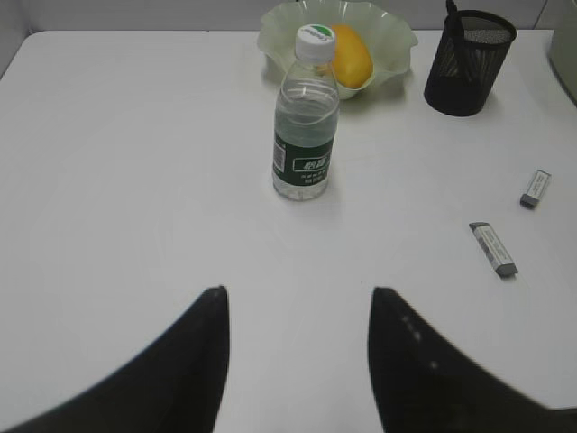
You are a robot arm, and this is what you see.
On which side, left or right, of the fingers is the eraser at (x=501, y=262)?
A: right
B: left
A
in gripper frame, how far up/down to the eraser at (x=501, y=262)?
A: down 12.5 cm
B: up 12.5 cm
A
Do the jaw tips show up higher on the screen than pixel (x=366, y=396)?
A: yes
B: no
A
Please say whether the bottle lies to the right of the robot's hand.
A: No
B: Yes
B
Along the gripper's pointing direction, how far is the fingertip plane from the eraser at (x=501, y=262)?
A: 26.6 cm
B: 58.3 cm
A
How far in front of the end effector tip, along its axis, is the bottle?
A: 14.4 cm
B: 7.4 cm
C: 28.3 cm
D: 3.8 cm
C
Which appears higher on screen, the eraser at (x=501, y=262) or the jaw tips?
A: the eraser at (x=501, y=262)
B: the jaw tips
A
